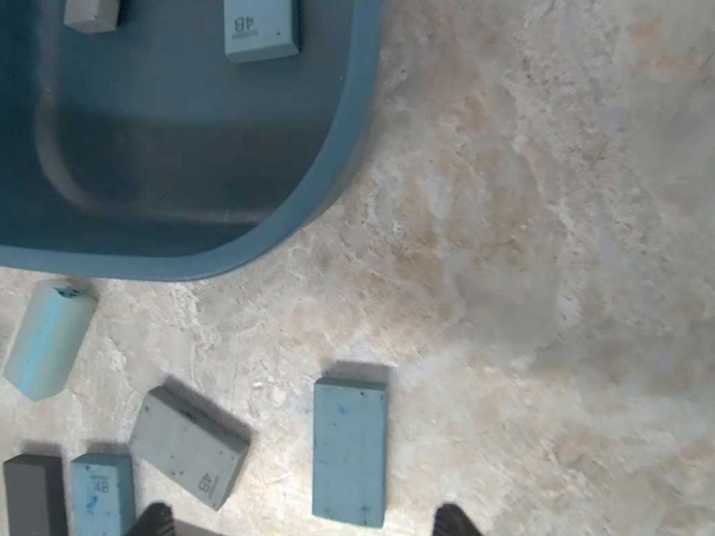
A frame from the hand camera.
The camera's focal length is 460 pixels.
Q1. Getting the blue eraser at x=351, y=450 to the marble at x=605, y=282 means moving it which way on screen, right or left? Format: JSON
A1. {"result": "right"}

Q2. Is advancing the gripper 0.1 m enough to take its fingertips past the marble at x=605, y=282? Format: JSON
A2. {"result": true}

Q3. To get to the marble at x=605, y=282, does the blue eraser at x=351, y=450 need to travel up or down in the frame? Format: JSON
A3. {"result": "up"}

Q4. Does a 0.08 m forward stroke of the gripper carry the fingertips past the blue eraser at x=351, y=450? Format: JSON
A4. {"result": true}

